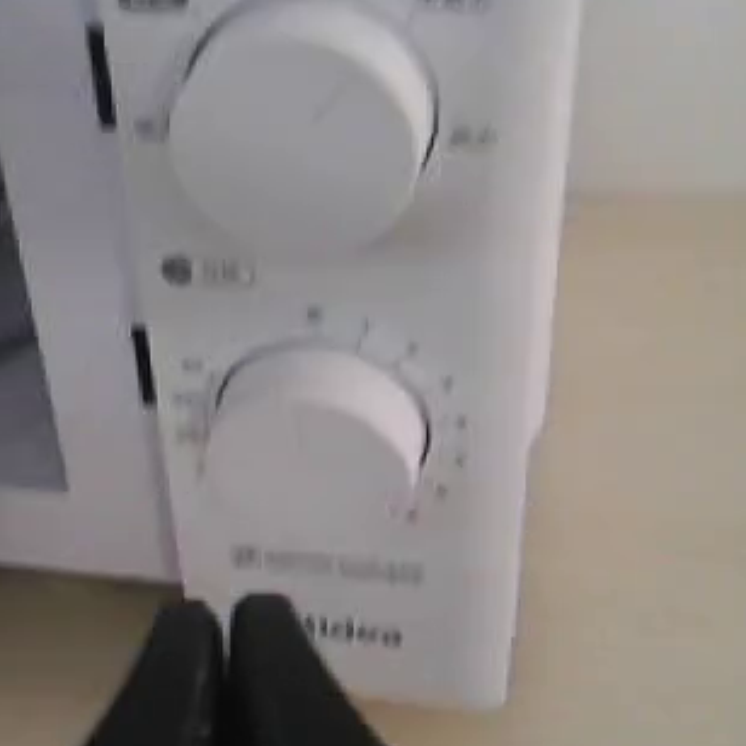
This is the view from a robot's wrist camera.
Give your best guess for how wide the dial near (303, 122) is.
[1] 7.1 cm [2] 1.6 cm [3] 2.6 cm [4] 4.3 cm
4
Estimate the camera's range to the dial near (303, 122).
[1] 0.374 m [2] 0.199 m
2
